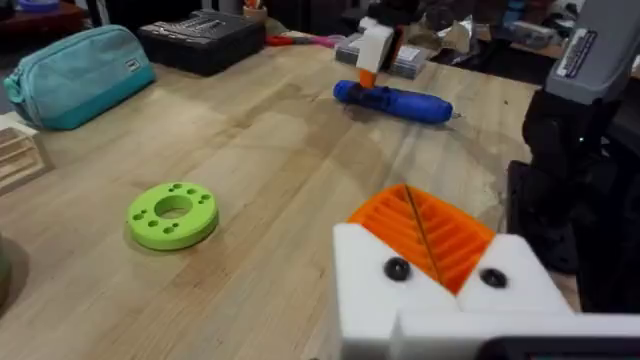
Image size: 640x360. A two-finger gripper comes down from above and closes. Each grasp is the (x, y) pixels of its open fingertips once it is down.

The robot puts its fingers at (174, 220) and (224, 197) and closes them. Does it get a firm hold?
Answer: Yes

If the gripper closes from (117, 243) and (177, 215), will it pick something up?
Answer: Yes

